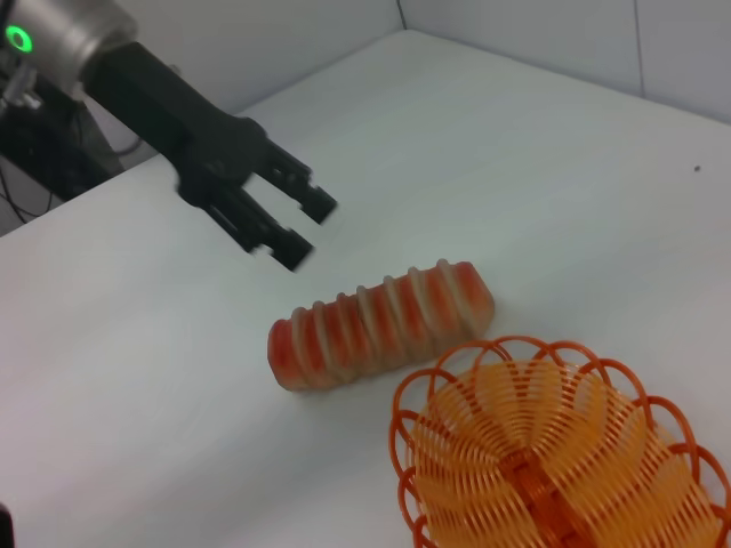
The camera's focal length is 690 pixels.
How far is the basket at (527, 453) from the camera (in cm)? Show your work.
Real size: about 15.0 cm
Edges: (390, 442), (696, 442)
Apparent size = 696 - 390 = 306 px
Distance from the camera = focal length * real size / apparent size = 690 * 15.0 / 306 = 33.8 cm
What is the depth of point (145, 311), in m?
0.58
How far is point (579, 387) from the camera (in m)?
0.34
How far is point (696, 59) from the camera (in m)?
0.52
